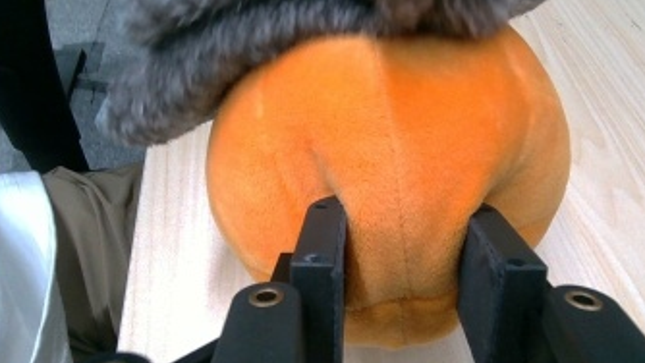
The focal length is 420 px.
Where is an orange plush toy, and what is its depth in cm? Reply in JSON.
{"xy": [406, 120], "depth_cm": 9.1}
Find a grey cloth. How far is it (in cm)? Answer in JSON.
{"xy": [213, 20], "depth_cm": 10.7}
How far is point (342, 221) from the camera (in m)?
0.085
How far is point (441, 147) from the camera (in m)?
0.084
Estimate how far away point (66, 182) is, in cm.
30.0
